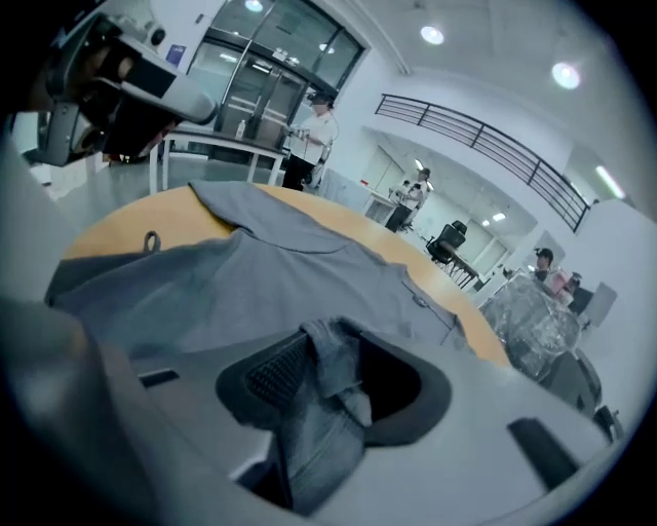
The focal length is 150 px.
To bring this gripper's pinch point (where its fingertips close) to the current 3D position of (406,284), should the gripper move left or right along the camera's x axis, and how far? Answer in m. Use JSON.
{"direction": "right", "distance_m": 0.167}

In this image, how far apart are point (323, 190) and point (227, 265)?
8.763ft

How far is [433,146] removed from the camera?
9.414ft

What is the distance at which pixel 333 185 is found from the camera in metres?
2.38

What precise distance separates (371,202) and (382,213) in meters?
0.93

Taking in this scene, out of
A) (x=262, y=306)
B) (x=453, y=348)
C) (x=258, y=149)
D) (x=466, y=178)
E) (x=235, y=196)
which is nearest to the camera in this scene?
(x=262, y=306)

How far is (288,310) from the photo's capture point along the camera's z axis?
0.15 m

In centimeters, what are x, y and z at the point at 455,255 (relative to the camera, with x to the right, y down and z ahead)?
(165.5, -2.2, 174.2)

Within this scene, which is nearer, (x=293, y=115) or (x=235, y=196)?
(x=235, y=196)

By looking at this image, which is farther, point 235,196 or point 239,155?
point 239,155

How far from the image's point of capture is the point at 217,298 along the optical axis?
0.12m

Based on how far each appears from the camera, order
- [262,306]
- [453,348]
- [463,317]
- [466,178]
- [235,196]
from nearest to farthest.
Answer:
[262,306] → [453,348] → [235,196] → [463,317] → [466,178]

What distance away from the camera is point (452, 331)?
245 millimetres

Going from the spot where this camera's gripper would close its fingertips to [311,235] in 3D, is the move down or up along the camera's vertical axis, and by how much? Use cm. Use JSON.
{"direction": "up", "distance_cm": 9.2}

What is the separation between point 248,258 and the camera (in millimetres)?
168

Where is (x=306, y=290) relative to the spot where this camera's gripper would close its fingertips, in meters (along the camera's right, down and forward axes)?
(-0.022, -0.013, 0.075)

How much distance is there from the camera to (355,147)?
4.48m

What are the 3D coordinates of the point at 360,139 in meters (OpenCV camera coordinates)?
(0.985, -3.889, 4.353)

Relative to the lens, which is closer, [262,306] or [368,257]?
[262,306]

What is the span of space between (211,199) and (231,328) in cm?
22.6

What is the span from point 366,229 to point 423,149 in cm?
453.4

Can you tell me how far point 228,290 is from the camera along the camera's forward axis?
0.434ft

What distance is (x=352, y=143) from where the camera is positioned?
4296mm

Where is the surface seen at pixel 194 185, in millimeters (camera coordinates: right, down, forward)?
(-266, -140, 229)

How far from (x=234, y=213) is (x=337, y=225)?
0.26m

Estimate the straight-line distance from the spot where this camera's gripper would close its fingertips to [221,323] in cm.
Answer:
8.7

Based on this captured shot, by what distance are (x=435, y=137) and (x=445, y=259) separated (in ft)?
9.81
